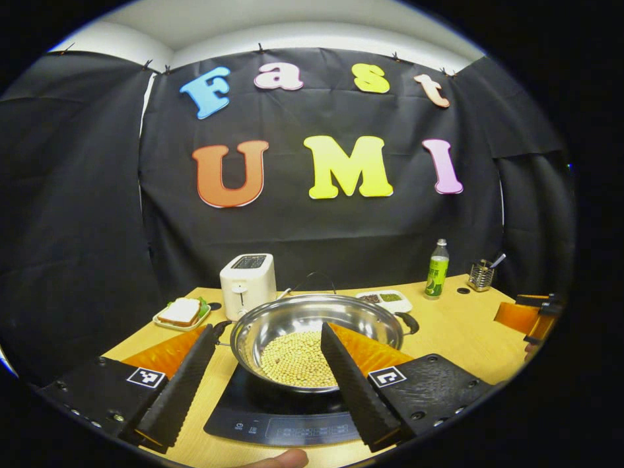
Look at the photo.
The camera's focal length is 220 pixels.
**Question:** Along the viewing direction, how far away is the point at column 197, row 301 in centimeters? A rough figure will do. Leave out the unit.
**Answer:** 50

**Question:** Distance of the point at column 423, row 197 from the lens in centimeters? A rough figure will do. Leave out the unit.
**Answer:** 79

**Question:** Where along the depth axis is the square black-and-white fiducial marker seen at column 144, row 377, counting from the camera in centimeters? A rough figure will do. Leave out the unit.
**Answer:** 4

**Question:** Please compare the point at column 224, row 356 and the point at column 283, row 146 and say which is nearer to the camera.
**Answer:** point at column 224, row 356

